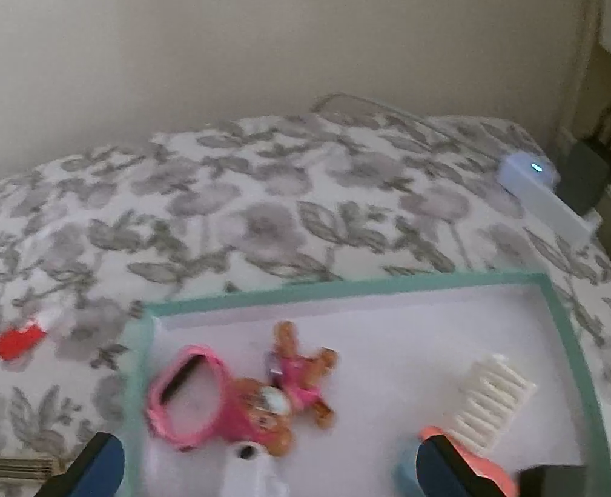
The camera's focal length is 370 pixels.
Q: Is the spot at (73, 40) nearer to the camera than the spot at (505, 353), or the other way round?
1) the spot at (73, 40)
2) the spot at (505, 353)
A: 2
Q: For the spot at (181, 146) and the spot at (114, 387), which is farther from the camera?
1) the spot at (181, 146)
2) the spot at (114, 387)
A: 1
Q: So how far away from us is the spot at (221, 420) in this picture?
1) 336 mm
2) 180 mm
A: 2
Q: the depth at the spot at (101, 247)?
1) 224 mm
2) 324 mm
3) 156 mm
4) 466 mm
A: 2
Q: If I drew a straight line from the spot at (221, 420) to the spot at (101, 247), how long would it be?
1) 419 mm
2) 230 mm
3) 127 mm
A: 2
